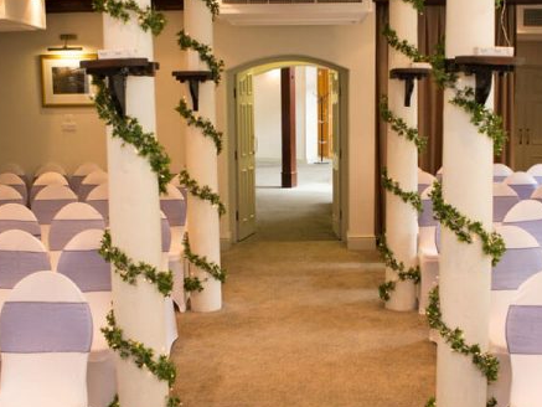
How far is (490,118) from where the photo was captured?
177 inches

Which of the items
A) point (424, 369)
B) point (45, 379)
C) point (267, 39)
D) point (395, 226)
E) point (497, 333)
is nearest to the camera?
point (45, 379)

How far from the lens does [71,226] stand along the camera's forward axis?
6.59 m

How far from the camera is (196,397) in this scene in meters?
5.53

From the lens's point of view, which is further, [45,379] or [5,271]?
[5,271]

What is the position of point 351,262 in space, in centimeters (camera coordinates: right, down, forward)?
(99, 72, 971)

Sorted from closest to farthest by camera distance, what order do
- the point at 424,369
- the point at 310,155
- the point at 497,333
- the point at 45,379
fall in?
the point at 45,379 → the point at 497,333 → the point at 424,369 → the point at 310,155

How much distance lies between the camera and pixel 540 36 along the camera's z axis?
39.0 feet

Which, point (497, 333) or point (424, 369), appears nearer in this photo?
point (497, 333)

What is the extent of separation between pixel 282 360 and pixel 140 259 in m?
1.97

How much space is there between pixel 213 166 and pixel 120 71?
322 centimetres

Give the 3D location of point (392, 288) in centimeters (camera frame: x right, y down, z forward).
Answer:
(116, 81, 756)

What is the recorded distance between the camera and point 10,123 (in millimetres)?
11656

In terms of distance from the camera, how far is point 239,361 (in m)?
6.24

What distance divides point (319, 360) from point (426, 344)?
0.95 m

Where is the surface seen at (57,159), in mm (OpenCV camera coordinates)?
(-3108, -642, 11734)

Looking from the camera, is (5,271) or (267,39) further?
(267,39)

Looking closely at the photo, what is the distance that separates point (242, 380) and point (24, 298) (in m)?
2.14

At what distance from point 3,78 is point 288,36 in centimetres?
424

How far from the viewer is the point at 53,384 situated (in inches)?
162

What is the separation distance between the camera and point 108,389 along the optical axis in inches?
194

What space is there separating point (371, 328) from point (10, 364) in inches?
142

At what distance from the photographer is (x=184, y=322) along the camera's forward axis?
7361 mm
